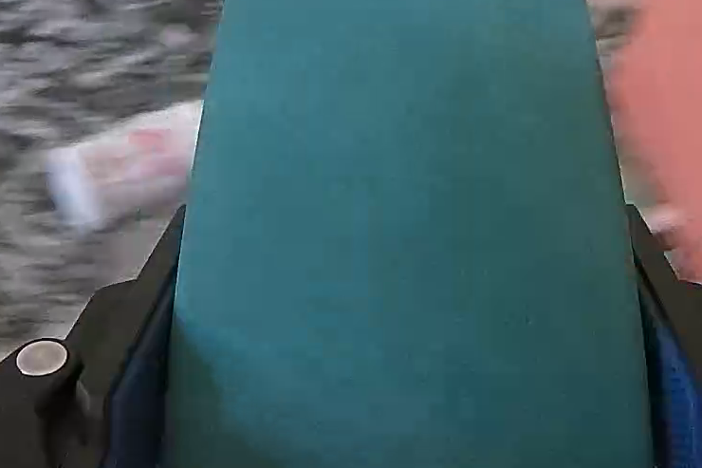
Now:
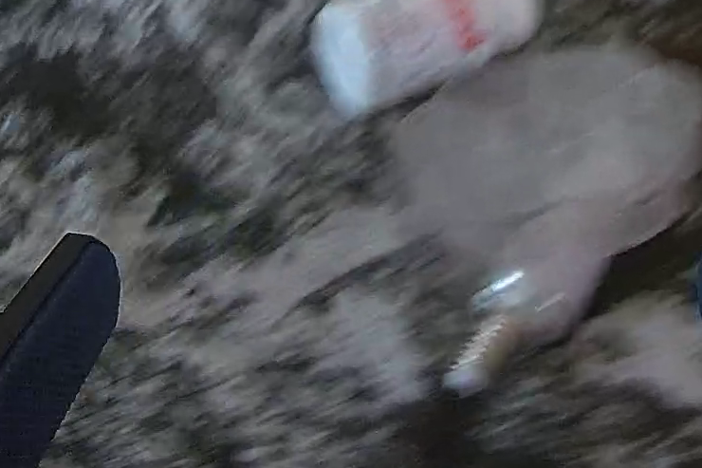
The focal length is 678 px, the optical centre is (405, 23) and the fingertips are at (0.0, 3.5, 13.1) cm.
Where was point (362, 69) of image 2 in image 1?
[88, 197]
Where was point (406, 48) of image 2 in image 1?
[116, 179]
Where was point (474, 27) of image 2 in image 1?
[165, 158]
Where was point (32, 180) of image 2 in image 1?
out of view
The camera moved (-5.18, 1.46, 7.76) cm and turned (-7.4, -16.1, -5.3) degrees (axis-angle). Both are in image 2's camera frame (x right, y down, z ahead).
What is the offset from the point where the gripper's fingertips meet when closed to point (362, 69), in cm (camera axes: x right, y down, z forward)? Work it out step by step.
In image 1: (88, 197)
Lens distortion: too large to triangulate
Estimated depth ≈ 22.6 cm
Right of the camera = (x - centre x) × depth / focal length = (362 - 405) × 22.6 / 678 = -1.4 cm
Down from the camera = (y - centre y) × depth / focal length = (69 - 23) × 22.6 / 678 = 1.5 cm
Offset = (right, down, depth) - fingertips = (-1.4, 1.5, 22.6) - (0.0, 3.5, 13.1) = (-1.4, -2.0, 9.5) cm
Is that point where the fingertips would close? no
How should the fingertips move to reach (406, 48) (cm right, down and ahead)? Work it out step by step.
In image 1: (116, 179)
Lens distortion: too large to triangulate
Estimated depth ≈ 23.1 cm
Right of the camera = (x - centre x) × depth / focal length = (406 - 405) × 23.1 / 678 = 0.0 cm
Down from the camera = (y - centre y) × depth / focal length = (48 - 23) × 23.1 / 678 = 0.9 cm
Offset = (right, down, depth) - fingertips = (0.0, 0.9, 23.1) - (0.0, 3.5, 13.1) = (0.0, -2.6, 10.0) cm
Is that point where the fingertips would close? no
